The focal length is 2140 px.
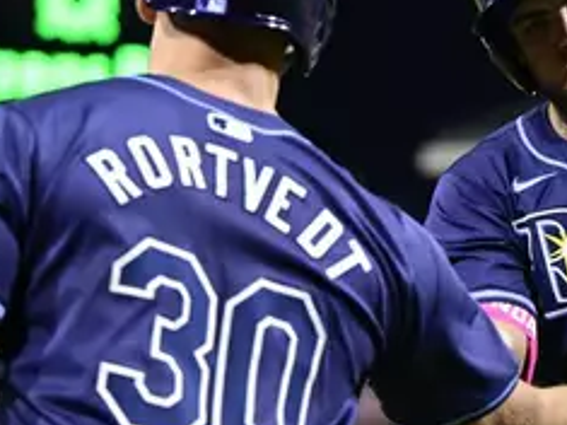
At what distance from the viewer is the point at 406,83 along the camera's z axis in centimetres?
4012

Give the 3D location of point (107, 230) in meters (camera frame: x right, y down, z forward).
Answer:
(-0.21, 0.02, 2.52)

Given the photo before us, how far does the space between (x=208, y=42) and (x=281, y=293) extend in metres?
0.38

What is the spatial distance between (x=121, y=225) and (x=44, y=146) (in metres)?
0.13

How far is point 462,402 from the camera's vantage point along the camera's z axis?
2.87 meters

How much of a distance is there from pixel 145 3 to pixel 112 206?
406mm

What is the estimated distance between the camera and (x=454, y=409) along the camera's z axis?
113 inches

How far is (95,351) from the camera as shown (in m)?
2.51

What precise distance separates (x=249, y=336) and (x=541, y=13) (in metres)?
1.83

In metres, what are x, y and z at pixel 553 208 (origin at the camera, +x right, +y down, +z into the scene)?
(0.53, -0.01, 4.19)

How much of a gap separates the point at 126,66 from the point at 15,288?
10.4m

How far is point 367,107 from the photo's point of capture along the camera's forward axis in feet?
130

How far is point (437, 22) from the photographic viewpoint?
39860 millimetres

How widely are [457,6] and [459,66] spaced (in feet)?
3.76

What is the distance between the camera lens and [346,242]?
2.66 m

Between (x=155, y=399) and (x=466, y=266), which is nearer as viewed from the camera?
(x=155, y=399)

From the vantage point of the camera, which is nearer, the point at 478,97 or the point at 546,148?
the point at 546,148

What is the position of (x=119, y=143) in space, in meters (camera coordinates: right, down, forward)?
(-0.19, -0.08, 2.56)

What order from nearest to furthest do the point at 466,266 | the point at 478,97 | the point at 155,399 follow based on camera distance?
the point at 155,399 < the point at 466,266 < the point at 478,97

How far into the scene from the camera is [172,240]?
99.4 inches

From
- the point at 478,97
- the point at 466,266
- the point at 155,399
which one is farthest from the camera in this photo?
the point at 478,97

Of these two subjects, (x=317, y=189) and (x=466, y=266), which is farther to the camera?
(x=466, y=266)

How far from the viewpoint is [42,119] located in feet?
8.46
